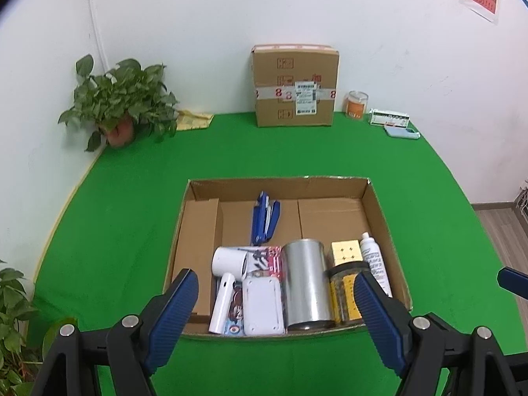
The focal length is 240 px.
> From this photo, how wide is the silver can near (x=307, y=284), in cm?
roughly 8.0cm
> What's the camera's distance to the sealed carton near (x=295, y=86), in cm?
roughly 72.8cm
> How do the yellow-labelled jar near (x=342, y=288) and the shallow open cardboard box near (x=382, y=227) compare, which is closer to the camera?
the yellow-labelled jar
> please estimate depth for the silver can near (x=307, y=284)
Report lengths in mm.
roughly 383mm
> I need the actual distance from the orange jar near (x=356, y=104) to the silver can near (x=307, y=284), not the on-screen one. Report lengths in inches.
roughly 28.9in
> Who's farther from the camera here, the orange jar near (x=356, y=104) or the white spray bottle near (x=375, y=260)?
the orange jar
